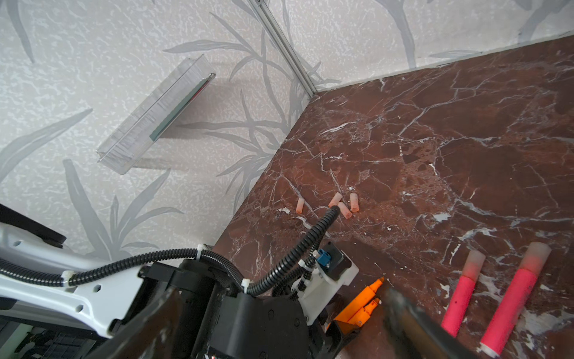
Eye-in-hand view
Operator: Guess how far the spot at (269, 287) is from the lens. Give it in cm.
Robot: Approximately 16.5 cm.
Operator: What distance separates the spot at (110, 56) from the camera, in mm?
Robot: Approximately 519 mm.
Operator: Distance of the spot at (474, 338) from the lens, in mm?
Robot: Approximately 236 mm.
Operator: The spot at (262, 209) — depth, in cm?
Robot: Approximately 62.9 cm.
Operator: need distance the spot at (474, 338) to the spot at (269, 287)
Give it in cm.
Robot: Approximately 26.4 cm.
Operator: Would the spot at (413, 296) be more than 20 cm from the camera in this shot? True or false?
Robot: True.
